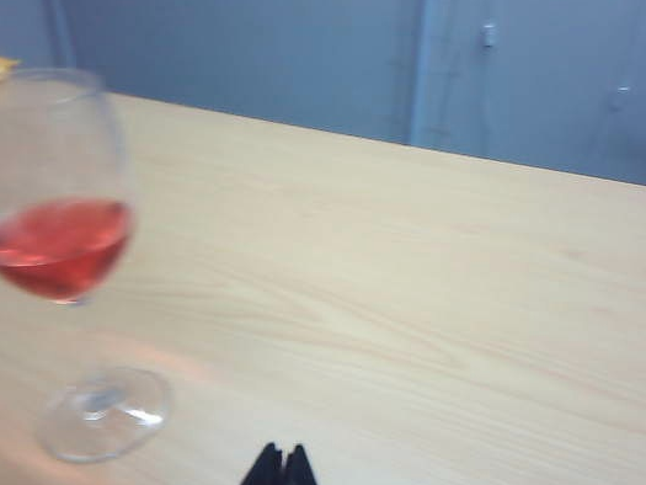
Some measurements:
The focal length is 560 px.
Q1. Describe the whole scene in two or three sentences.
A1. A stemmed glass holding some red liquid stands on a light wood-grain surface, with a bit of something yellow at its rim. Behind the surface is a blue-grey wall, and two dark gripper tips show at the bottom edge. The picture is a little blurry.

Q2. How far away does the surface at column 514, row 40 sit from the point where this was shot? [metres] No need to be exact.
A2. Close to 1.6 m.

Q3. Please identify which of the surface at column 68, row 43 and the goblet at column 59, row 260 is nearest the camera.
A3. The goblet at column 59, row 260, it seems.

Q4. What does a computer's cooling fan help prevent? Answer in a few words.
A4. Overheating of its parts

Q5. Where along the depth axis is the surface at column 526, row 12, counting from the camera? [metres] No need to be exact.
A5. Roughly 1.6 m from the viewpoint.

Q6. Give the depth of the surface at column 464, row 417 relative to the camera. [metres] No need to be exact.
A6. That's 0.3 m.

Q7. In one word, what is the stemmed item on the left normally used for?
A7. Drinking

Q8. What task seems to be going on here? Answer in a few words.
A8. Possibly reaching for a glass

